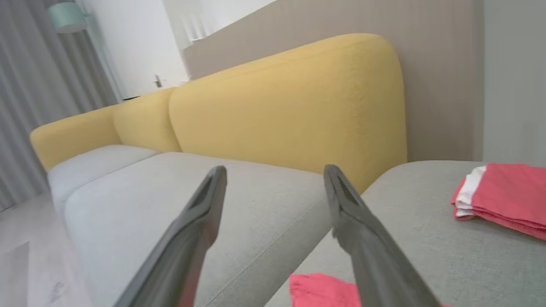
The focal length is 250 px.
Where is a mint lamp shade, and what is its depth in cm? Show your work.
Position in the image: (67, 16)
Edges: (53, 24), (82, 11)
Apparent size = √((82 − 53)² + (24 − 11)²) = 32 px
True size ≈ 27.8 cm
Distance = focal length × true size ÷ apparent size = 250 × 27.8 ÷ 32 = 217.2 cm
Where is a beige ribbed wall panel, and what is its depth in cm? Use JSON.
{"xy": [407, 4], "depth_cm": 69.4}
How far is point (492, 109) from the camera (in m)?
0.823
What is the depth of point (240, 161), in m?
0.893
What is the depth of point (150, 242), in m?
0.516
